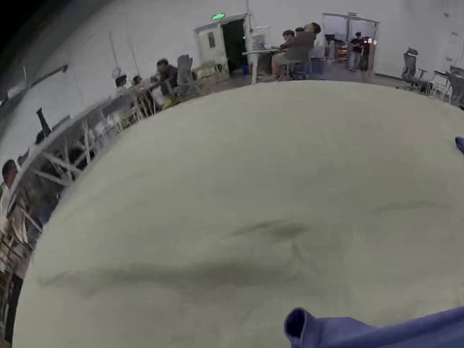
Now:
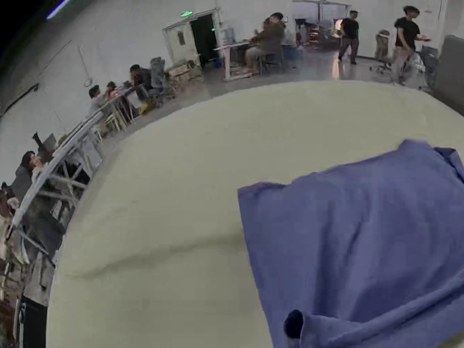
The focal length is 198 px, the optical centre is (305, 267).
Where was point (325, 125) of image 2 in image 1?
[363, 119]
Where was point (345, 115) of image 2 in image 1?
[386, 113]
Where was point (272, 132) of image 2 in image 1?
[290, 119]
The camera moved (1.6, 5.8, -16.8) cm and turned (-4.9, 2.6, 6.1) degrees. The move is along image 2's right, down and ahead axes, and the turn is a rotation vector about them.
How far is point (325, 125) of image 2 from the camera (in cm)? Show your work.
Match in image 1: (363, 119)
Lens distortion: too large to triangulate
Depth by eye ~ 47.6 cm
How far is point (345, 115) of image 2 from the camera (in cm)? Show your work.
Match in image 1: (386, 113)
Lens distortion: too large to triangulate
Depth by eye ~ 51.2 cm
